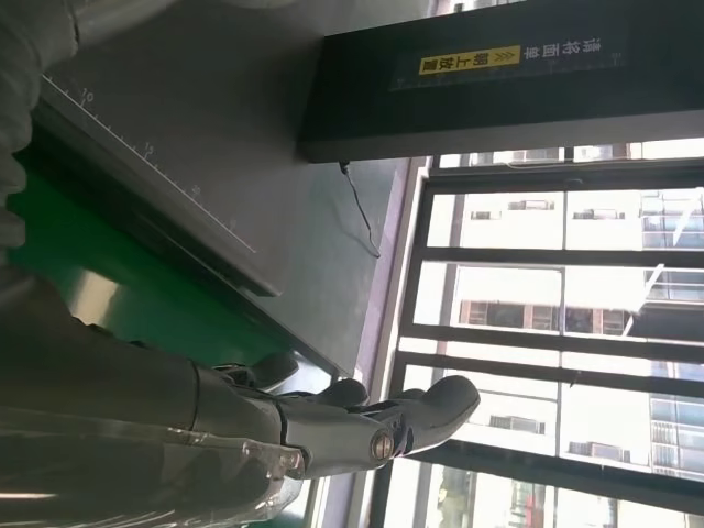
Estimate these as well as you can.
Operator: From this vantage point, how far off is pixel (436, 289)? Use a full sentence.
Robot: Pixel (436, 289) has a depth from the camera of 2522 millimetres.
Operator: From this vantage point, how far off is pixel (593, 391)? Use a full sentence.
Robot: Pixel (593, 391) has a depth from the camera of 2104 millimetres.
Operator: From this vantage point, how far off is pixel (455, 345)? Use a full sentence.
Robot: Pixel (455, 345) has a depth from the camera of 2381 millimetres.
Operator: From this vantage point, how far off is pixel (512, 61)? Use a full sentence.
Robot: Pixel (512, 61) has a depth from the camera of 387 millimetres.
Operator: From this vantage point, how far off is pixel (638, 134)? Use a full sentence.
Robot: Pixel (638, 134) has a depth from the camera of 344 millimetres.
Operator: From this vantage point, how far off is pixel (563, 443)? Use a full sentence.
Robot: Pixel (563, 443) has a depth from the camera of 2064 millimetres.
